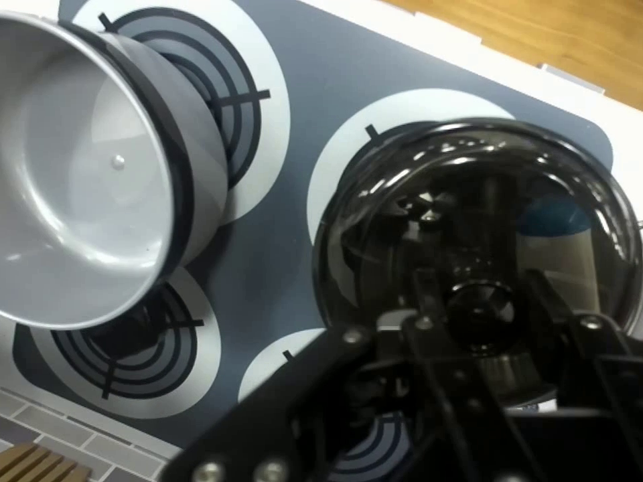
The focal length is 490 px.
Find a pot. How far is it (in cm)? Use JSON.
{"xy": [96, 158], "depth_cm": 24.7}
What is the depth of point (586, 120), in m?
0.20
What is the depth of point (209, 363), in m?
0.28
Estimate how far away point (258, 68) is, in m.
0.22
